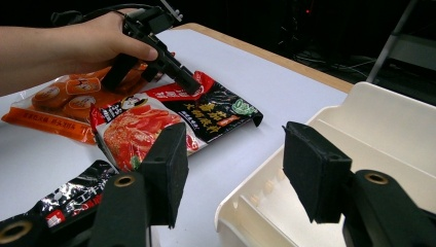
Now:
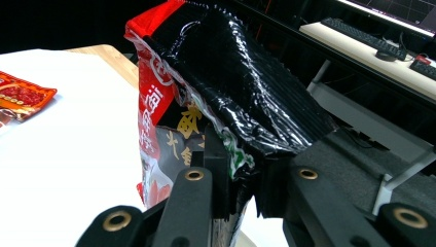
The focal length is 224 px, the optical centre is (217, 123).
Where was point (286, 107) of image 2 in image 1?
moved
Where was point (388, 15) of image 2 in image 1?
out of view
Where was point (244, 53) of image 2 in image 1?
moved
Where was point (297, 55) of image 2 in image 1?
[363, 13]
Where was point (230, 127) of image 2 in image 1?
moved
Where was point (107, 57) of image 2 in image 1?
[199, 30]
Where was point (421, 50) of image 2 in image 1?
out of view
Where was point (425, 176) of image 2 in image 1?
out of view
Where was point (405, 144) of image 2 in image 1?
out of view
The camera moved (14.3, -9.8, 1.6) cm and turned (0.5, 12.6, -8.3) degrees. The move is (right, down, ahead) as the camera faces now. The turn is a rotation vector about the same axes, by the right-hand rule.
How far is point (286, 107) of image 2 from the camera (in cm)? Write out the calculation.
Match in image 1: it moved, so can't triangulate
Estimated depth ~ 7.8 cm
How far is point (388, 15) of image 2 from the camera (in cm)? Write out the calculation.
Match in image 1: out of view, so can't triangulate
Estimated depth ~ 116.6 cm
